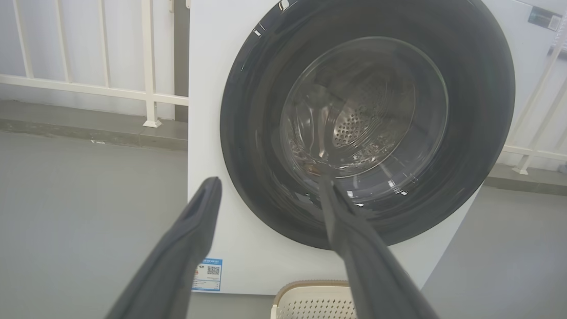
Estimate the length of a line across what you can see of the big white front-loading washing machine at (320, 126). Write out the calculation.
Real span ≈ 52.9 cm
Endpoints: (189, 126), (509, 126)
Apparent span = 509 - 189 = 320 px
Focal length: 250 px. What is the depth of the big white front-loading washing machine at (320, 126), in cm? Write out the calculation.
Depth = focal length · real span / apparent span = 250 · 52.9 / 320 = 41.3 cm
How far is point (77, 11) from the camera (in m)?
1.09
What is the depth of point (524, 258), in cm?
91.7
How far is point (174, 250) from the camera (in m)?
0.07
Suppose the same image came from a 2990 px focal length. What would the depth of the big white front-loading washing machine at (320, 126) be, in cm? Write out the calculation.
Depth = focal length · real span / apparent span = 2990 · 52.9 / 320 = 494.3 cm
